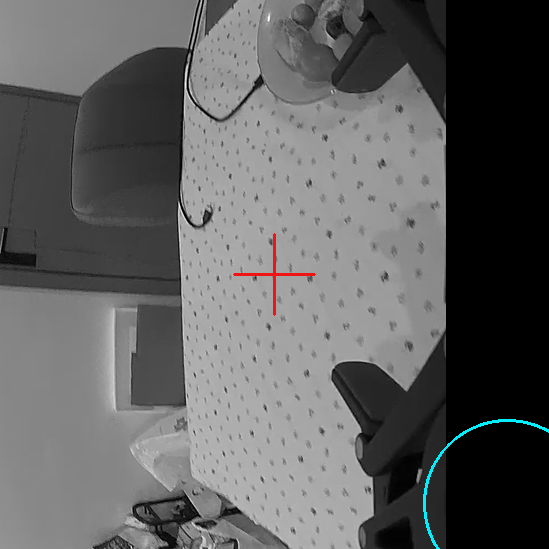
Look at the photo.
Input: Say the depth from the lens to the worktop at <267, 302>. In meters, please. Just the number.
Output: 0.426
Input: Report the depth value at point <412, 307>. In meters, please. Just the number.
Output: 0.270
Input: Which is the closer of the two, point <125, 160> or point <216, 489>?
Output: point <216, 489>
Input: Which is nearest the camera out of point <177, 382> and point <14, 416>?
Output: point <14, 416>
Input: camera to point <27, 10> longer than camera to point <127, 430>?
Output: No.
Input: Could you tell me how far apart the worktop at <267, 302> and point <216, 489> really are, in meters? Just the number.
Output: 0.282
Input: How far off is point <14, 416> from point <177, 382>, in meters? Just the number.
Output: 0.733
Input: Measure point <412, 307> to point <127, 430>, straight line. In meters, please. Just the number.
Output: 1.683
